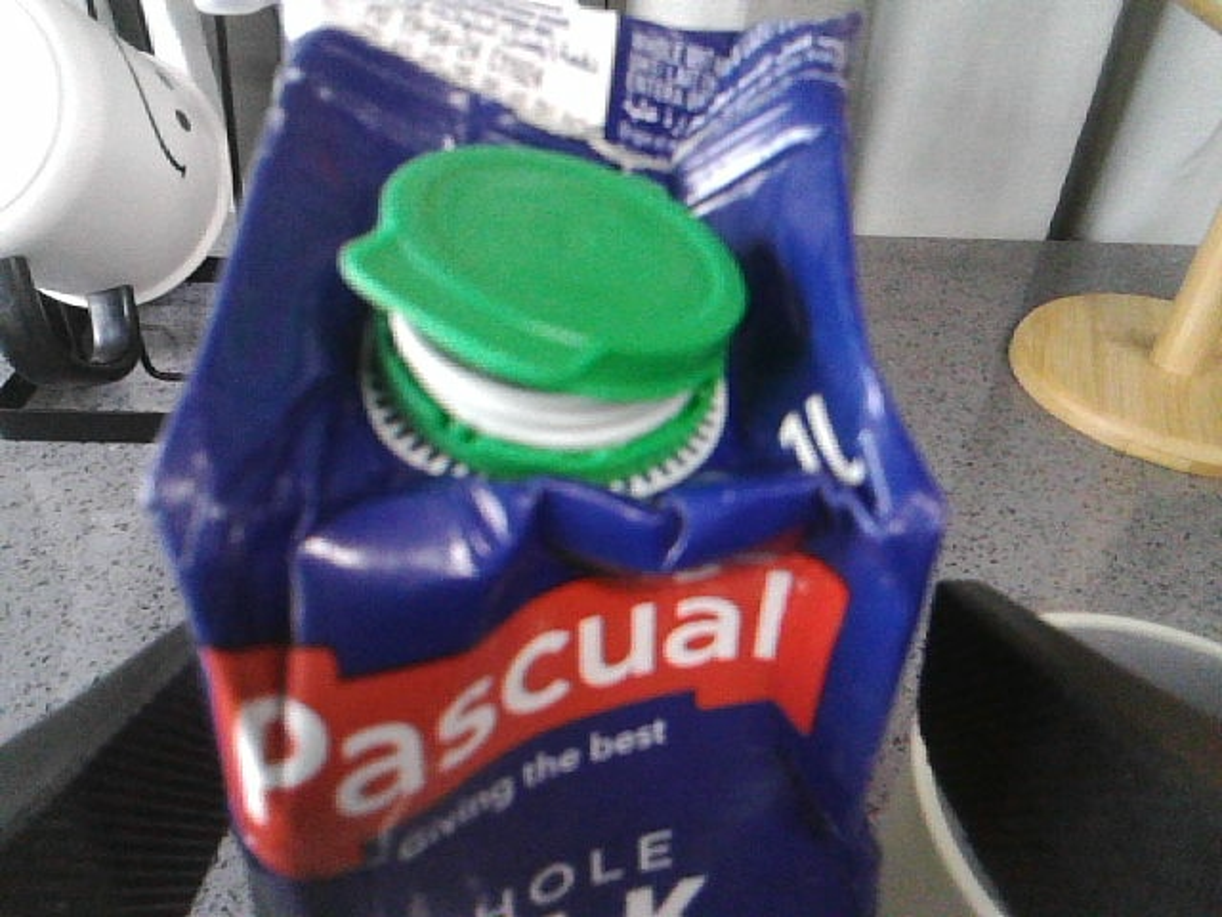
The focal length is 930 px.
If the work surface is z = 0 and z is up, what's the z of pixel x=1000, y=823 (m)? 0.145m
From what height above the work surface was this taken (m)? 0.225m
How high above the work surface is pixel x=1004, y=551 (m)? 0.000m
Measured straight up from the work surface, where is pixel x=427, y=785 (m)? 0.159m
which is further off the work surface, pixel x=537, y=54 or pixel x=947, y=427 pixel x=537, y=54
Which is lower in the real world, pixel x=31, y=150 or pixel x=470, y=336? pixel x=31, y=150
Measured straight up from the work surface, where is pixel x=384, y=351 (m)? 0.187m
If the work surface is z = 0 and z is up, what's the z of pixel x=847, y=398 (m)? 0.183m
